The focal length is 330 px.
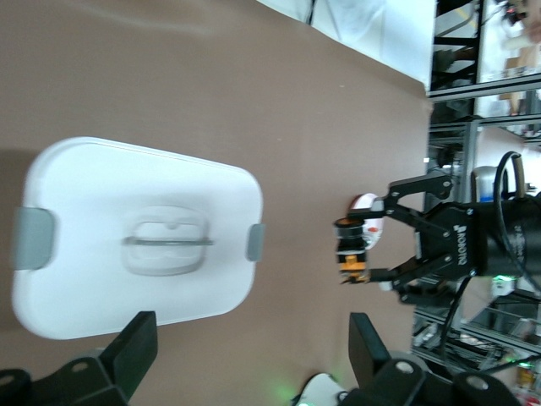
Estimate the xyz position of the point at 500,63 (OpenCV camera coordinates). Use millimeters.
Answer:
(1376, -863, 1962)

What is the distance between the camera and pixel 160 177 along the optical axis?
42.9 cm

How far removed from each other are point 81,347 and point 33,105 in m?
0.378

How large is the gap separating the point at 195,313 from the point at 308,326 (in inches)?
20.20

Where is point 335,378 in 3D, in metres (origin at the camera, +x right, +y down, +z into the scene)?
(0.196, 0.544, 1.031)

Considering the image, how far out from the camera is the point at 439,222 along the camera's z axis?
0.336 meters

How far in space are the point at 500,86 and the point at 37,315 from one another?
1415mm

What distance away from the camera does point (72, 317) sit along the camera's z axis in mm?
374

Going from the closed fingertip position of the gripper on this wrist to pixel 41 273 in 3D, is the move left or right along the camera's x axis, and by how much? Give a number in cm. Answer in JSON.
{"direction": "left", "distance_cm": 24.0}

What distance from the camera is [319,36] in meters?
0.843

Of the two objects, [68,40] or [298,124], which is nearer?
[68,40]

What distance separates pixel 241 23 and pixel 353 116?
443 mm

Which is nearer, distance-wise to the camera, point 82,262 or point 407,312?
point 82,262

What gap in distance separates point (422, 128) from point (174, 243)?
3.872 feet

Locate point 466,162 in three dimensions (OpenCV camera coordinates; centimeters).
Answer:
(108.3, -24.6, 182.5)

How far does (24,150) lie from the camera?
0.453m

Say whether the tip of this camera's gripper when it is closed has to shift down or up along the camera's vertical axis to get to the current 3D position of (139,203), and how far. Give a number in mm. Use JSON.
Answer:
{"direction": "up", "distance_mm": 66}

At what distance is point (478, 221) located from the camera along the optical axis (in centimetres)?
32.4

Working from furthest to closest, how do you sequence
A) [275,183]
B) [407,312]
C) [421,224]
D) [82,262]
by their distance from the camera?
1. [407,312]
2. [275,183]
3. [82,262]
4. [421,224]

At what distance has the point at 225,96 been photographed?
0.666 m

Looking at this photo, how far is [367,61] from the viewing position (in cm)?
99.9

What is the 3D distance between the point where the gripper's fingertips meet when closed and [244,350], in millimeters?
662

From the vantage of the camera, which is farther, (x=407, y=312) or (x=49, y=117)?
(x=407, y=312)

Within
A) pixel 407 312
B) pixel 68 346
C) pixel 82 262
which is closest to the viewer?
pixel 82 262

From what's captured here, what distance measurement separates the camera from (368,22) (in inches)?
39.00

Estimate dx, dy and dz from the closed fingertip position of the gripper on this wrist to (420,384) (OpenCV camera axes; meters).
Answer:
(0.055, -0.008, -0.066)

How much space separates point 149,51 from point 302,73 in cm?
38.8
